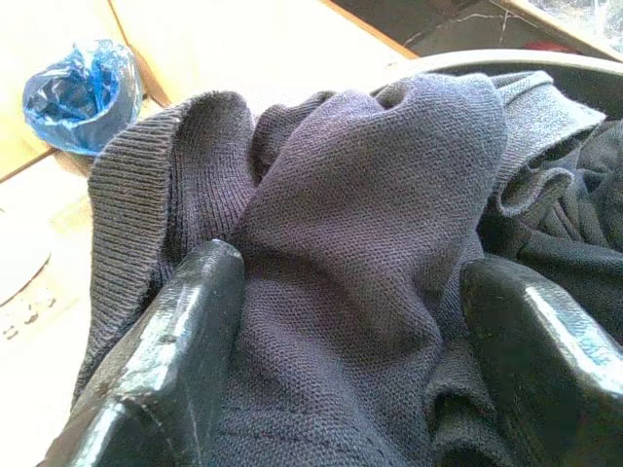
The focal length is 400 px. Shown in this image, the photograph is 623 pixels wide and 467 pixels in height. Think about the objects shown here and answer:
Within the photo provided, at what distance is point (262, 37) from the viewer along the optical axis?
0.526 meters

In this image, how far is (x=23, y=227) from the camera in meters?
0.887

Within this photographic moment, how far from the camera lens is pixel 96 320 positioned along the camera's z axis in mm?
90

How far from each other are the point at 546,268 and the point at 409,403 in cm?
7.1

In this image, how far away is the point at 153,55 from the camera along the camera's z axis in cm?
84.5

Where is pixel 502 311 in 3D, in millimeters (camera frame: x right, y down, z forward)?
(38, 16, 81)

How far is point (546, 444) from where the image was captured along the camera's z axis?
0.065 m

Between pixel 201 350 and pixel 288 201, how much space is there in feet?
0.140

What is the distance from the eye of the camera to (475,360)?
3.64 inches

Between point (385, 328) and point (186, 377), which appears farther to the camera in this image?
point (385, 328)

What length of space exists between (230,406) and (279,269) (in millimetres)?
34

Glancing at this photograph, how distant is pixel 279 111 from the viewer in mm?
120

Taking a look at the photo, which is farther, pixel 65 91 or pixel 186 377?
pixel 65 91

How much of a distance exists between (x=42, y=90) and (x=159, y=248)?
936mm

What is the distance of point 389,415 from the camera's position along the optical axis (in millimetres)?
85

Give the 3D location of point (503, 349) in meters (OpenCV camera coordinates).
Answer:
(0.038, 0.024, 0.080)

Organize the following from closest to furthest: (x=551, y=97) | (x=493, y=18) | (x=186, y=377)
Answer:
(x=186, y=377), (x=551, y=97), (x=493, y=18)

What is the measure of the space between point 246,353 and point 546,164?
0.326 ft

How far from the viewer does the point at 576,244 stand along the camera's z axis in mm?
127

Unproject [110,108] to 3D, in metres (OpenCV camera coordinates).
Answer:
(-0.433, -0.263, 0.809)

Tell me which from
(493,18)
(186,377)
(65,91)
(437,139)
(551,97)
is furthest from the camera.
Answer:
(65,91)

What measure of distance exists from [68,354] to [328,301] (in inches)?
36.15

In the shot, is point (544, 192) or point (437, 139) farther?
point (544, 192)
